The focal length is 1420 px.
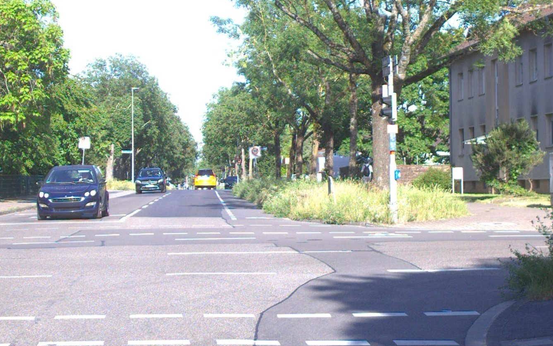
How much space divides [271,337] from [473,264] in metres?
8.34

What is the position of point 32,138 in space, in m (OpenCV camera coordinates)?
(-11.52, -1.60, 66.71)

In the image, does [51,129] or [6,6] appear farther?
[51,129]

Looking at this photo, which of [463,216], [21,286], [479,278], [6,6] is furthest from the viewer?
[6,6]

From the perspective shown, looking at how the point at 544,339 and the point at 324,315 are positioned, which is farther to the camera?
the point at 324,315

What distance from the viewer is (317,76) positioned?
65.7 metres

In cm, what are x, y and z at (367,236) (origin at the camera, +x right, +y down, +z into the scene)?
(173, 119, 2702)

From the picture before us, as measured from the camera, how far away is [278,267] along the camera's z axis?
19.7m

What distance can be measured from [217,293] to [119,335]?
12.0 ft

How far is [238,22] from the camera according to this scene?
187ft

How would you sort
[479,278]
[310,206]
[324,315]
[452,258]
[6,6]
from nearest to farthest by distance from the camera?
[324,315] < [479,278] < [452,258] < [310,206] < [6,6]

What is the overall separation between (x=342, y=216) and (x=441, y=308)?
19.7 meters

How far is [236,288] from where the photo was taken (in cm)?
1613

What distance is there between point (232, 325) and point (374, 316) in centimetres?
148

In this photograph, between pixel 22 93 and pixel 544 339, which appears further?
pixel 22 93

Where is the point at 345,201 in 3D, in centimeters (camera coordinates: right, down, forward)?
(170, 70, 3486)

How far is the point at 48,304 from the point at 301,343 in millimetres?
4115

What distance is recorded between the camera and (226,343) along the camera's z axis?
1138 cm

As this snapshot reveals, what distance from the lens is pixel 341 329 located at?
12.5 metres

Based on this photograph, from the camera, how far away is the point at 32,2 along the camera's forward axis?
5191 cm

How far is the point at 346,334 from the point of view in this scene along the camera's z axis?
40.0 feet

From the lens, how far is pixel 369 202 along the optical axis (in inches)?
1335

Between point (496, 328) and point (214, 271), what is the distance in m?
7.00
